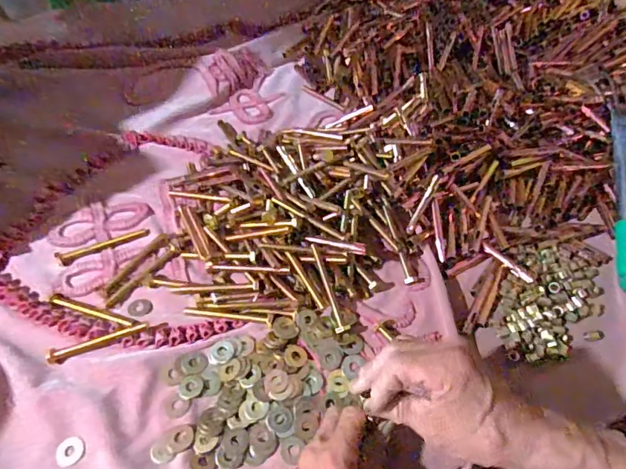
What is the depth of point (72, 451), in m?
0.43
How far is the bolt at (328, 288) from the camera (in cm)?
51.7
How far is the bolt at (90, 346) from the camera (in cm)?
49.4
